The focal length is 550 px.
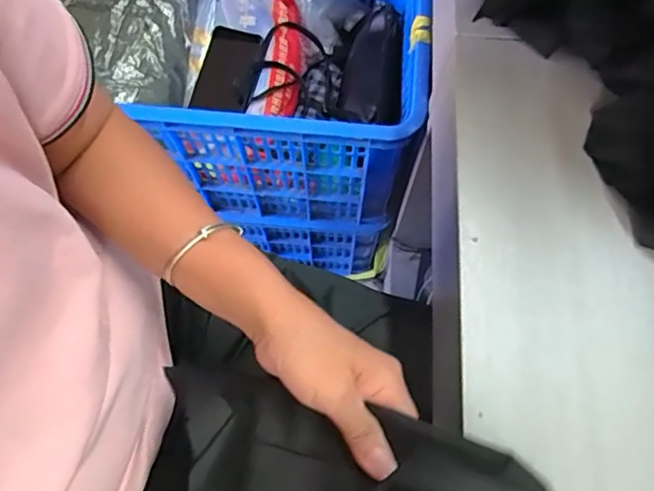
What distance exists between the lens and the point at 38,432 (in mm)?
329

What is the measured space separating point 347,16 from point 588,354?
736mm

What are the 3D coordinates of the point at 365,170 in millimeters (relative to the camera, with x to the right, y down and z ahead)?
(51, -98, 713)

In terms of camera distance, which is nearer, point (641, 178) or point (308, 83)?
point (641, 178)

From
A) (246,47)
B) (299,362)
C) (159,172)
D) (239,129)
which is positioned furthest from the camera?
(246,47)

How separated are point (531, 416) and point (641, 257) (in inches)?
6.08

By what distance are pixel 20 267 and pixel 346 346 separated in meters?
0.189

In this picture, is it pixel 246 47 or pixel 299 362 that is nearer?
pixel 299 362

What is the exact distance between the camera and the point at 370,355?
35.6 cm

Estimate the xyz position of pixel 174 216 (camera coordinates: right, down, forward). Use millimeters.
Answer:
(-110, -22, 407)

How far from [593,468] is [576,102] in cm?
29.1

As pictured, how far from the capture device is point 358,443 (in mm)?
345

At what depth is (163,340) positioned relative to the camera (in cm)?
46.4

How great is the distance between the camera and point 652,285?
41.4cm

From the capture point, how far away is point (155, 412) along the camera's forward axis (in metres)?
0.445

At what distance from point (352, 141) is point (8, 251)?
41.8cm

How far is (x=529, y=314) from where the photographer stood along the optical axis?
411 millimetres

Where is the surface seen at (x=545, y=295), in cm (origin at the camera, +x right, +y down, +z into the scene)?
(16.6, 3.8, 41.2)

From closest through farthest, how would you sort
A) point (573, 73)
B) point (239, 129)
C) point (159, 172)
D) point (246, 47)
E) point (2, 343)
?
point (2, 343) < point (159, 172) < point (573, 73) < point (239, 129) < point (246, 47)

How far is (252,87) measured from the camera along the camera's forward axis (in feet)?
2.721

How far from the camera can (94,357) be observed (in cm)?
36.1

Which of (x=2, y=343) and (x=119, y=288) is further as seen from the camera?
(x=119, y=288)

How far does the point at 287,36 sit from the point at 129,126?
1.703ft
